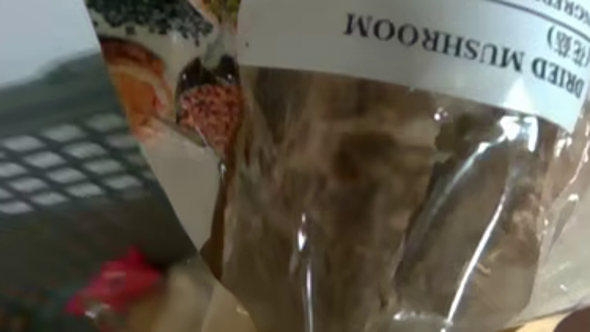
Determine whether the spot at (55, 318) is positioned at a distance of less than 34 centimetres from the camera.
No
please estimate depth for the spot at (73, 175)
No need to be exact. Reply in plain English.
The spot at (73, 175) has a depth from the camera of 42 centimetres.
Estimate the distance that separates the spot at (55, 318) and the spot at (129, 175). No need to be exact. Reply in plain English.
The spot at (55, 318) and the spot at (129, 175) sit about 23 centimetres from each other.
The spot at (189, 274) closer than 100 centimetres to the lens?
Yes
Distance from camera: which is greater, the spot at (18, 162) or the spot at (93, 310)? Reply in plain English.
Of the spot at (18, 162) and the spot at (93, 310), the more remote from the camera is the spot at (93, 310).
I'd like the distance from the camera to the spot at (13, 203). No need to be exact. Reply in plain English.
Measured from the camera, the spot at (13, 203) is 46 centimetres away.
Estimate how far from the lens the spot at (129, 175) is. No need to be exact. Reply in plain English.
The depth of the spot at (129, 175) is 42 centimetres.
Estimate the real-world distance between the spot at (189, 274) and the spot at (93, 310). No need to be exact. Reply in plain English.
As the crow flies, the spot at (189, 274) to the spot at (93, 310) is 10 centimetres.
